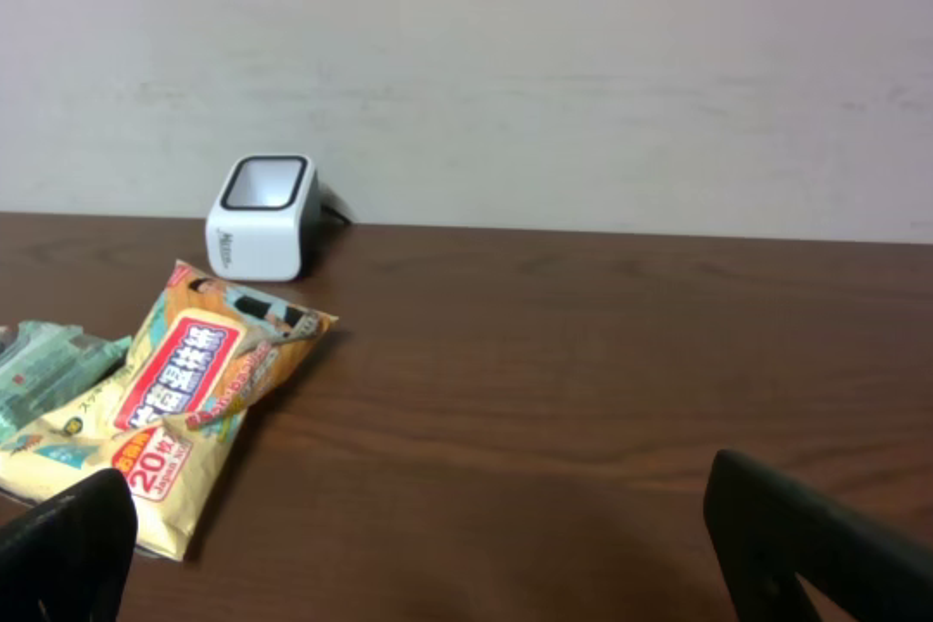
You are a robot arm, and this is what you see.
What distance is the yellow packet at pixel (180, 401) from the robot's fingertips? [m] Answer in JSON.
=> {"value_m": 0.254}
